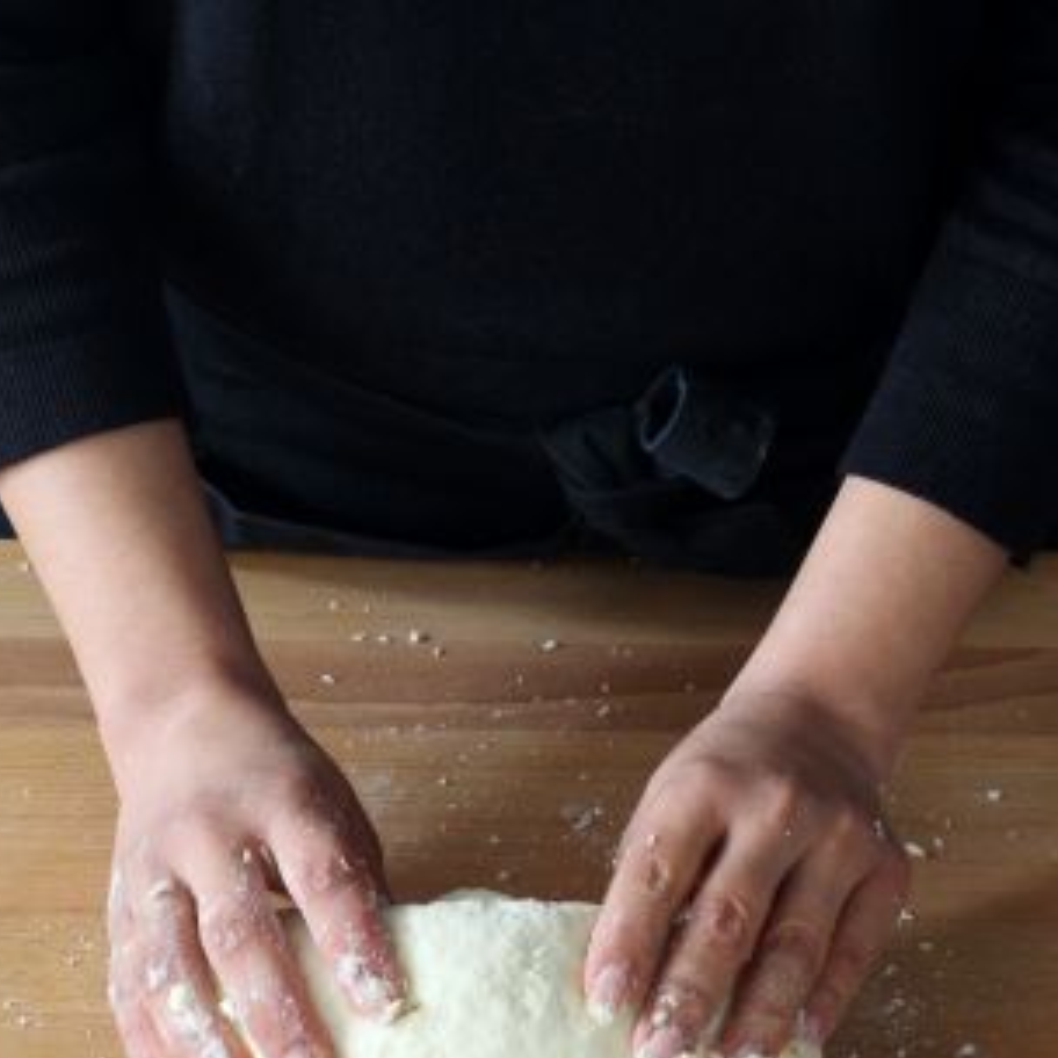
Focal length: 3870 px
[INFO] the black apron depth: 1.57 m
